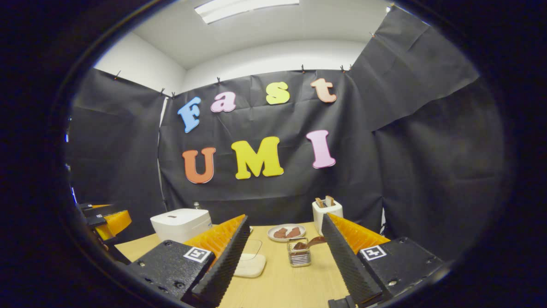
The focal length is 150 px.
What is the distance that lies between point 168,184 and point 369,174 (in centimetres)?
166.2

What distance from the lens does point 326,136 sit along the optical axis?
3.407ft

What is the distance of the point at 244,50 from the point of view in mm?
1847

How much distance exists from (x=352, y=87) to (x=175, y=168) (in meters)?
1.753

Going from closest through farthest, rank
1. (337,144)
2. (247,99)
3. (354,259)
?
(354,259)
(337,144)
(247,99)

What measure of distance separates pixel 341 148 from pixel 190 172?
1.203 metres

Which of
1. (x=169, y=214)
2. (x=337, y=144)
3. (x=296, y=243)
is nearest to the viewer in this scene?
(x=296, y=243)

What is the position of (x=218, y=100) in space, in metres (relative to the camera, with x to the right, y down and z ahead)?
(-0.487, -0.533, 1.176)

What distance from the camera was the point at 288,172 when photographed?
102.5 cm

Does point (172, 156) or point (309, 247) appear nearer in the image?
point (309, 247)

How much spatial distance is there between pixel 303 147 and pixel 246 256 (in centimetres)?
85.1

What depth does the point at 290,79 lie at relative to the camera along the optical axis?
1.169m

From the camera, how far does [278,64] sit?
5.139 ft

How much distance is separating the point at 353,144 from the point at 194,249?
116.3 cm

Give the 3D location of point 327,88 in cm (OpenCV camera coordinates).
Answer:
(46.1, -64.8, 111.6)

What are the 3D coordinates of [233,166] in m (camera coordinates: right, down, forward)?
(-0.298, 0.098, 1.061)

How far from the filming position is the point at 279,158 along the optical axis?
1048 millimetres

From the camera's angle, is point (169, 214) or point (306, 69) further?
point (306, 69)

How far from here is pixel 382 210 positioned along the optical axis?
85.3 centimetres

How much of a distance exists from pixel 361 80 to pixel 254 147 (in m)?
1.121

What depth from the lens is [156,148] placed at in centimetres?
105.1

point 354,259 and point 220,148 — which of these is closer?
point 354,259

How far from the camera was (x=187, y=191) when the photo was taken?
1.029m
